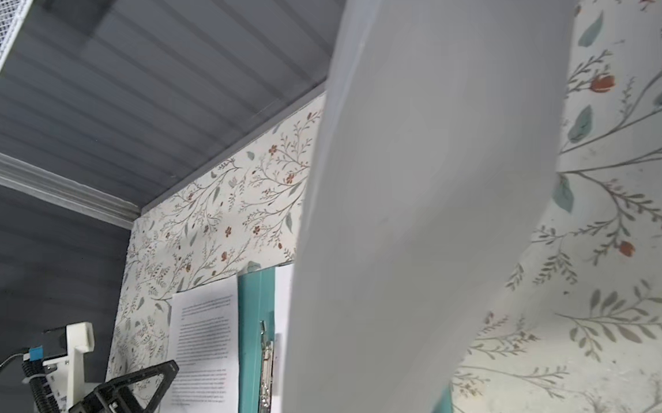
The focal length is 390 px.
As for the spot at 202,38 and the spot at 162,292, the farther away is the spot at 162,292.
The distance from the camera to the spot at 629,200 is 31cm.
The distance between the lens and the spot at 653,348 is 28cm.
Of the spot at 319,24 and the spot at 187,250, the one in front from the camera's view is the spot at 319,24.
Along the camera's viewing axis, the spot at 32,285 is 73cm out.
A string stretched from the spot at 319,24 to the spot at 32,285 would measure 74cm.
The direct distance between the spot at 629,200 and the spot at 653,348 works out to 10cm.
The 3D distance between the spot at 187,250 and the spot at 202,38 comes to 35cm.
